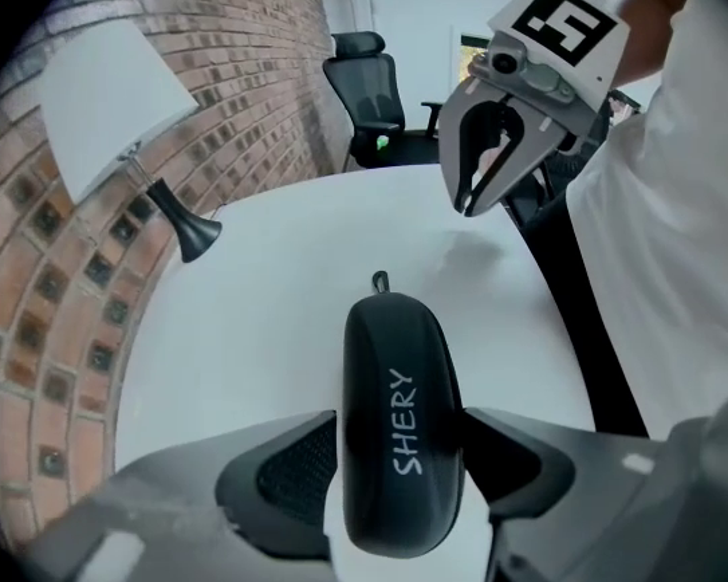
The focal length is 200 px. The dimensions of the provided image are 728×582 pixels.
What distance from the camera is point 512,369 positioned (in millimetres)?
127

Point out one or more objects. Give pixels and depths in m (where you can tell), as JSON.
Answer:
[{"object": "white table", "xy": [254, 335], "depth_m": 0.194}, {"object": "black zipped glasses case", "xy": [397, 429]}]

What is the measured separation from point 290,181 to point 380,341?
3.205 feet

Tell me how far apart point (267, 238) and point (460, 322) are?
27.3 centimetres

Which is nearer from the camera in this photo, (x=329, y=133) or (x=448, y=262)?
(x=448, y=262)

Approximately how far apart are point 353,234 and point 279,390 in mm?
188

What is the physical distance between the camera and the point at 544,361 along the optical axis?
12.2cm

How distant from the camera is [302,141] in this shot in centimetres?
96.8

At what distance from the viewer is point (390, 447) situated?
0.078 meters

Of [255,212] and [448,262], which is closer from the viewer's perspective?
[448,262]

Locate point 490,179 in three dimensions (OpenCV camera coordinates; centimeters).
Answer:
(9.1, -8.6, 12.5)

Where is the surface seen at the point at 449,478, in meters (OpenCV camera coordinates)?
(0.040, 0.092, 0.070)

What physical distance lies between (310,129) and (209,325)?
1.334 meters

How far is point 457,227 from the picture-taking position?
22.4 centimetres

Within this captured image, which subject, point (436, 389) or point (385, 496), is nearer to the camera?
point (385, 496)

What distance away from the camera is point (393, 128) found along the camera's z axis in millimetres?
744

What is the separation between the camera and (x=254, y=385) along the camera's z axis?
165 mm

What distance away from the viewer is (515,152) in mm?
107
